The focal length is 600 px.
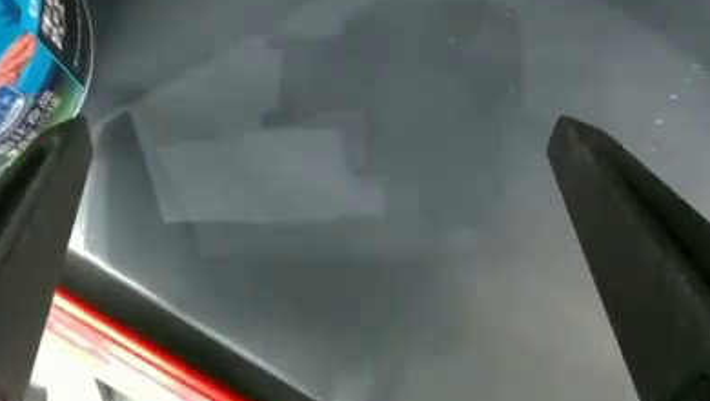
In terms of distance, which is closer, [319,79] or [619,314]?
[619,314]

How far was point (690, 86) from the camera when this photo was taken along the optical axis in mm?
189

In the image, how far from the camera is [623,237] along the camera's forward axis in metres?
0.107

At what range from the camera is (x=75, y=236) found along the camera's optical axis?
13.7 cm

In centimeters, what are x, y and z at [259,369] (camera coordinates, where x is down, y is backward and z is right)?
(4.2, -14.9, -2.4)

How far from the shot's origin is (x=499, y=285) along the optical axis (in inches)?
6.61

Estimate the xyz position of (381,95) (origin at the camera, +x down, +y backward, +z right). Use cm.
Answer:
(-2.8, -16.1, 0.7)

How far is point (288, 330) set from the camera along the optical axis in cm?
15.0

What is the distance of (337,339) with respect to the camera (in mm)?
154

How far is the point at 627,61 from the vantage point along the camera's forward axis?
18.4cm

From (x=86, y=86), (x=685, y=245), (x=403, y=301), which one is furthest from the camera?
(x=403, y=301)

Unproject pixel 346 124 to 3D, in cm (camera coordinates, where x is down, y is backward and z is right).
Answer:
(-2.0, -15.8, -0.2)

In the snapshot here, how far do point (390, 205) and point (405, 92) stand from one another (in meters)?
0.031

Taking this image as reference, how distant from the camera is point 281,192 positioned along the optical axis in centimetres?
15.2

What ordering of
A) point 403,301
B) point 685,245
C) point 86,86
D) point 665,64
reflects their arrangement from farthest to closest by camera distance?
point 665,64 > point 403,301 > point 86,86 > point 685,245

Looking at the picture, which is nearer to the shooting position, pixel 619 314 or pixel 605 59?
pixel 619 314

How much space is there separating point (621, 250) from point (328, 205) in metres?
0.070

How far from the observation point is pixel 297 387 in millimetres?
151

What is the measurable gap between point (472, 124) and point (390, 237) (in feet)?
0.128

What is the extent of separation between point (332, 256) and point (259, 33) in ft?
0.199

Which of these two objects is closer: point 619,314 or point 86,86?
point 619,314

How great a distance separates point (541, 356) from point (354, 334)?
0.052 m
